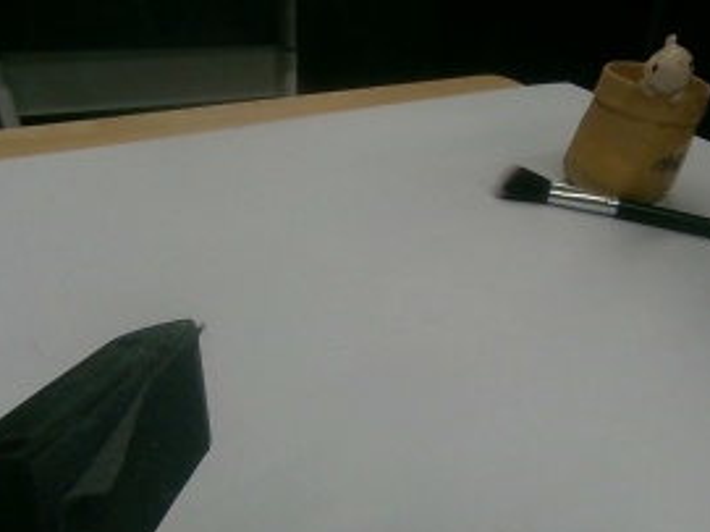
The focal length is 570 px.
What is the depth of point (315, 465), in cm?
19.5
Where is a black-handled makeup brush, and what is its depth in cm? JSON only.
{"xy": [527, 187], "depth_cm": 37.1}
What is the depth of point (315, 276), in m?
0.282
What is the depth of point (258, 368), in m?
0.227
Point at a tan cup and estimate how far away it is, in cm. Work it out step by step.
Pixel: (635, 132)
Endpoints: (587, 110), (686, 153)
Span in pixels = sqrt((686 - 587)**2 + (153 - 110)**2) = 108 px
Physical span ~ 7.1 cm
Distance from the camera = focal length * physical span / span in pixels = 570 * 7.1 / 108 = 37.5 cm
